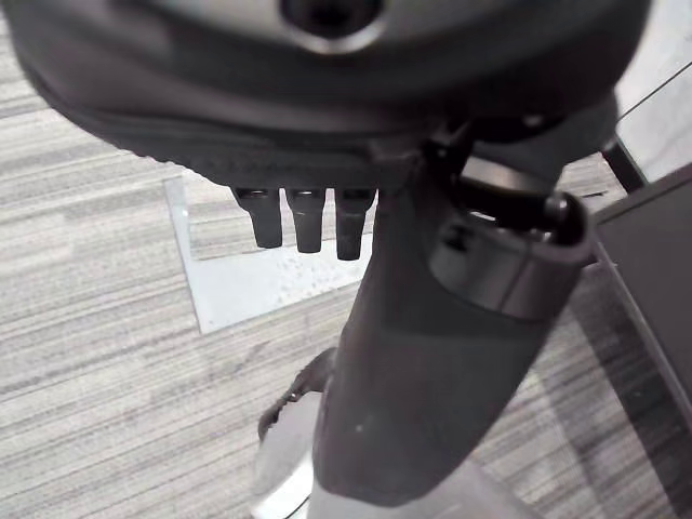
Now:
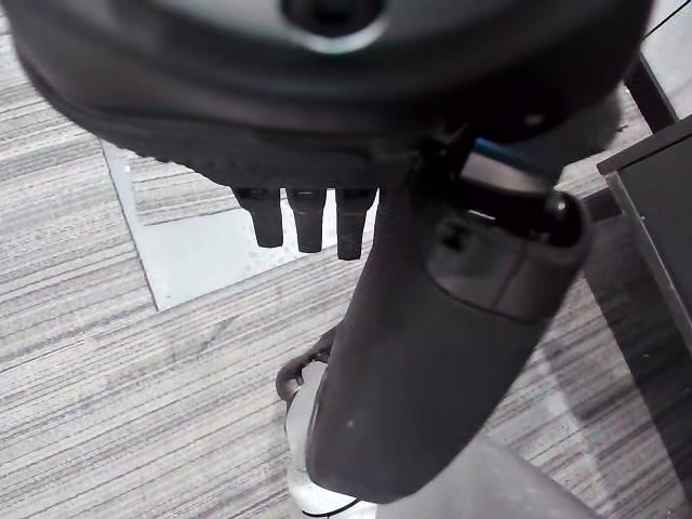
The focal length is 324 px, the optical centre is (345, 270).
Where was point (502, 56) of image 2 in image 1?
on the gripper
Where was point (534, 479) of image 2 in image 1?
[535, 509]
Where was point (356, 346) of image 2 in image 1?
on the gripper
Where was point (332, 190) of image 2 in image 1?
on the gripper
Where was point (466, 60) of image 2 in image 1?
on the gripper
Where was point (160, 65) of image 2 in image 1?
on the gripper
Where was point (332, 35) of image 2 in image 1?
on the gripper
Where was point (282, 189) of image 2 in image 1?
on the gripper
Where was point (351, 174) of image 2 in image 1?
on the gripper
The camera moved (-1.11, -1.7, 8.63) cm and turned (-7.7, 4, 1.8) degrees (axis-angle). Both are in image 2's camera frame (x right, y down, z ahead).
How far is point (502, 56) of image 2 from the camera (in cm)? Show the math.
Match in image 1: it moves with the camera, so can't triangulate
Depth ≈ 4.0 cm
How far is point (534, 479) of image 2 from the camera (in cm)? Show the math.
Match in image 1: (535, 509)
Lens distortion: small
With the camera's turn undone = (535, 509) rotated by (7.7, -4, -1.8) degrees = (498, 436)
Parallax in y = 436 - 479 = -43 px
Pixels from centre = 436 - 270 = 166 px
Depth = (focal length * move down - pixels from centre * move ahead) / parallax = (324 * (-1.7) - 166 * 8.63) / (-43) = (-550.8 - 1432.58) / (-43) = -1983.38 / (-43) = 46.1 cm
